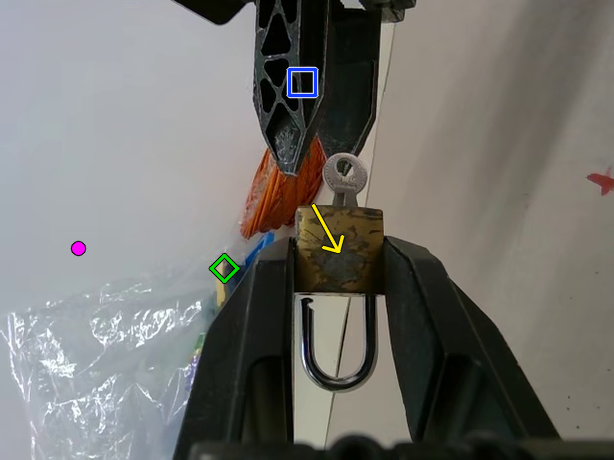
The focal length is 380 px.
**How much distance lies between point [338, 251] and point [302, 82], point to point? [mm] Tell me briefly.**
51 mm

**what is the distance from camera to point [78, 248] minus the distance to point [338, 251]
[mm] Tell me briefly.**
By about 501 mm.

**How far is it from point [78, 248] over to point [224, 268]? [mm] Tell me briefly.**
Somewhere around 249 mm.

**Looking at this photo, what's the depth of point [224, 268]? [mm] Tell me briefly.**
Roughly 555 mm from the viewpoint.

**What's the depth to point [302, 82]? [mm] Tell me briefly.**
Looks like 110 mm.

